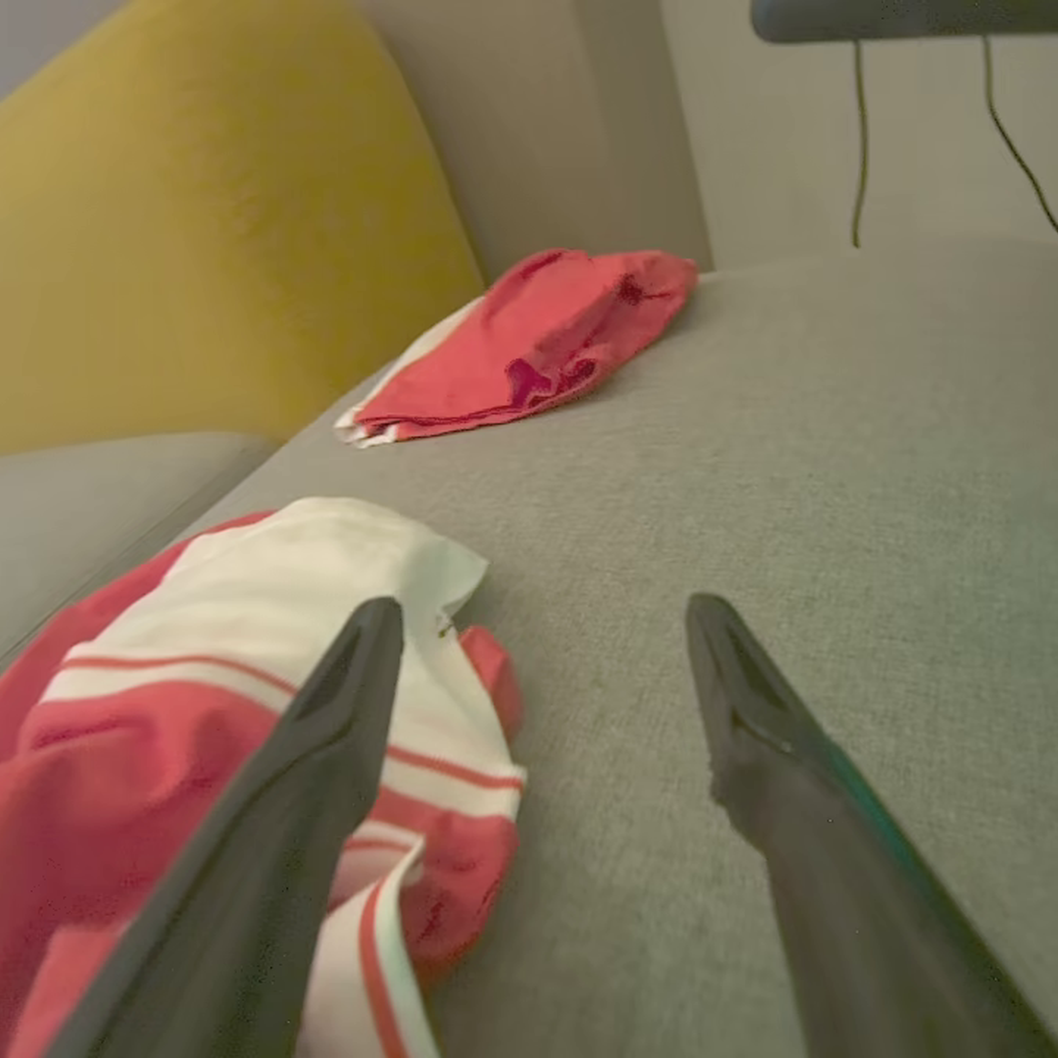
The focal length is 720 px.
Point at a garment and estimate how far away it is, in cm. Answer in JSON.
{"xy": [523, 350], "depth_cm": 34.1}
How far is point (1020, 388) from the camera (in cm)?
27.2
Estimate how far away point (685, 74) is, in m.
0.84
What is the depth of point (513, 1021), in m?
0.14
